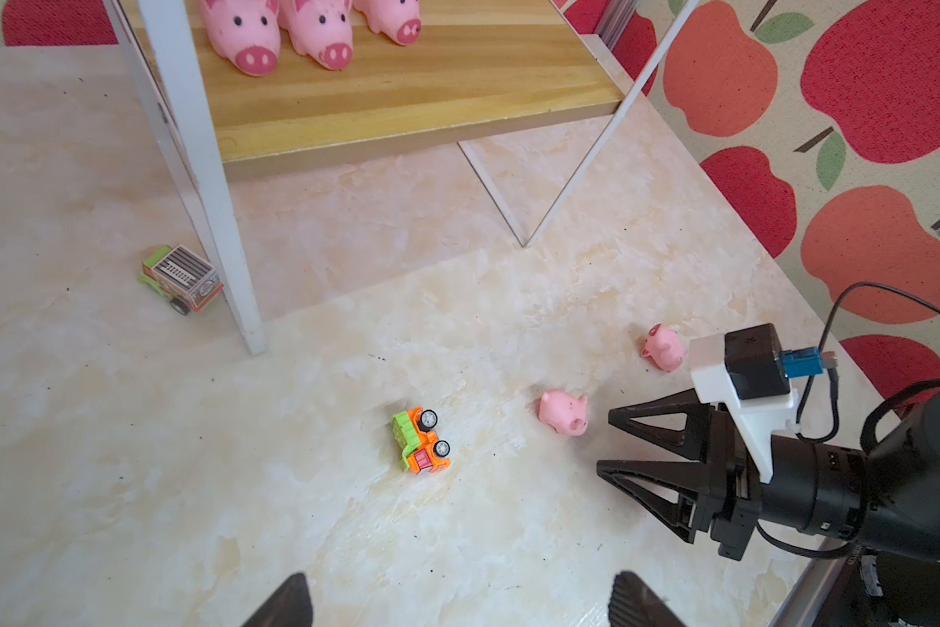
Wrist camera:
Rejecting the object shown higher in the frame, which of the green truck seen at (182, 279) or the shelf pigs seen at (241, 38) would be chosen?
the green truck
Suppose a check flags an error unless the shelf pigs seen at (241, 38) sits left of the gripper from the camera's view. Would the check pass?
yes
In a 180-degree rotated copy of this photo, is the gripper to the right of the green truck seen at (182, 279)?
no
